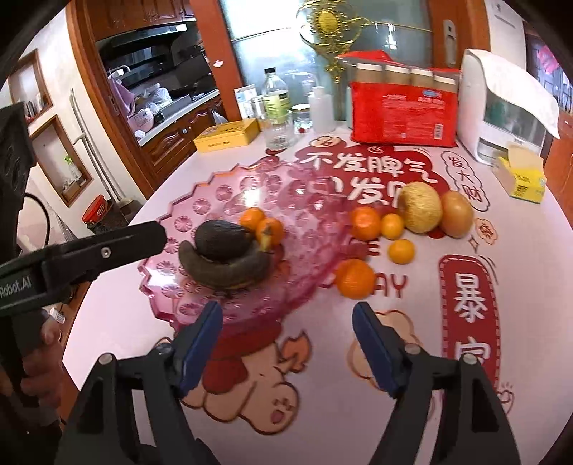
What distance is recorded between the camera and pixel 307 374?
20.0cm

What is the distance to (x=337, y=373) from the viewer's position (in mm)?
195

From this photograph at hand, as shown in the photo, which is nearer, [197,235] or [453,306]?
[453,306]

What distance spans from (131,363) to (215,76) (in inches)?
31.79

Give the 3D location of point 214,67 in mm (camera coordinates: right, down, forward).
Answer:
(-242, -598, 515)

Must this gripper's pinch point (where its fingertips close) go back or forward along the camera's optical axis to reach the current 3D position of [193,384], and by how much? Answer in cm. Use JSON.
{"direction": "back", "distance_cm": 6.2}

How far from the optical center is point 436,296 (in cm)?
22.0

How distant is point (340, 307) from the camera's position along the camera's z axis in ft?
0.79

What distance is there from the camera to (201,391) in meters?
0.20

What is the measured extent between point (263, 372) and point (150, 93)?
1951 millimetres

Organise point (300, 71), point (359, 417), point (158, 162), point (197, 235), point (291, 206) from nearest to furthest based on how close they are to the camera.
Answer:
point (359, 417) → point (197, 235) → point (291, 206) → point (300, 71) → point (158, 162)

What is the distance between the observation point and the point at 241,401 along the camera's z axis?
0.19 m

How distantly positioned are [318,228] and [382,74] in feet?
1.26

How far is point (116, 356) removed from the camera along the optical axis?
235mm

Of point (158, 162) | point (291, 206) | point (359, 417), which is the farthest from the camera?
point (158, 162)

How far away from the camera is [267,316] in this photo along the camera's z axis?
0.18m

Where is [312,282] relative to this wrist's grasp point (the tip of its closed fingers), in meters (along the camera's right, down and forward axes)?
(0.021, -0.004, 0.062)

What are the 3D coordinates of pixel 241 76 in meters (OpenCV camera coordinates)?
(-0.152, -0.563, 0.550)

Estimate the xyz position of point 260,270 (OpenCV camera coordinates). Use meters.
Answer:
(-0.033, 0.029, 0.262)

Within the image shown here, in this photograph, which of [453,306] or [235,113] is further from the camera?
[235,113]

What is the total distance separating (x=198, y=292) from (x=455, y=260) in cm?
35.0

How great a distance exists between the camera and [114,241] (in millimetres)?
80

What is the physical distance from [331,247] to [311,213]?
9.1 cm

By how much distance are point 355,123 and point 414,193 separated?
11.23 inches

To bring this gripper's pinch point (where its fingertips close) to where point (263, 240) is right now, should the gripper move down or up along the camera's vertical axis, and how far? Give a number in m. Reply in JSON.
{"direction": "up", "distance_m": 0.044}

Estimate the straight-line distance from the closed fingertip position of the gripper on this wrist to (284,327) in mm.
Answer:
123

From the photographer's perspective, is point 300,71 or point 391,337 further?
point 300,71
